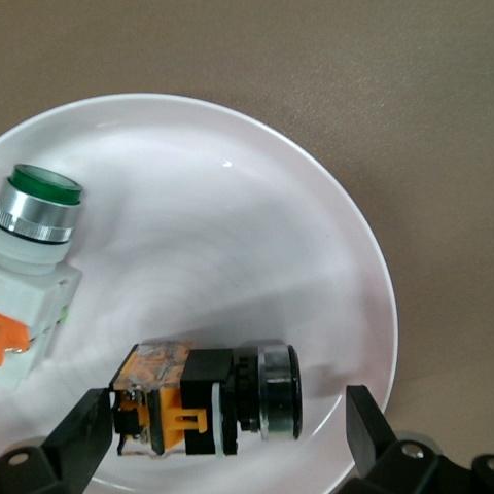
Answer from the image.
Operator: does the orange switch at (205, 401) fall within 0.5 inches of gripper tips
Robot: no
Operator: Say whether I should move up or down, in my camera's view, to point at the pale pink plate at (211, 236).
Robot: Up, as the camera sees it.
